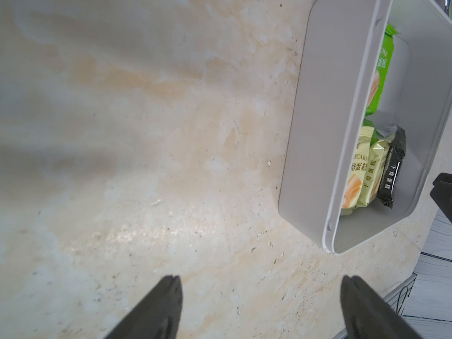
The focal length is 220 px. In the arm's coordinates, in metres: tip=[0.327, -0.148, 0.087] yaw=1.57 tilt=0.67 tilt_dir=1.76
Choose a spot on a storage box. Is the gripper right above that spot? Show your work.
Storage box: at (350, 15)
Going straight down, the gripper lands at: (187, 202)
Error right in the picture ≈ 0.101 m
Error up in the picture ≈ 0.107 m
Picture right, in the arm's axes = (cos(yaw), sin(yaw)) = (cos(1.57), sin(1.57)) = (0.001, 1.000)
Picture up, in the arm's axes = (-sin(yaw), cos(yaw)) = (-1.000, 0.001)
Move = error right × picture right + error up × picture up = 0.101 × (0.001, 1.000) + 0.107 × (-1.000, 0.001) = (-0.107, 0.101) m
Target = tip + move = (0.327, -0.148) + (-0.107, 0.101) = (0.220, -0.047) m
Distance to move = √((-0.107)² + 0.101²) = 0.147 m
Lined up (within 0.02 m)? 0.147 ≥ 0.02, so no
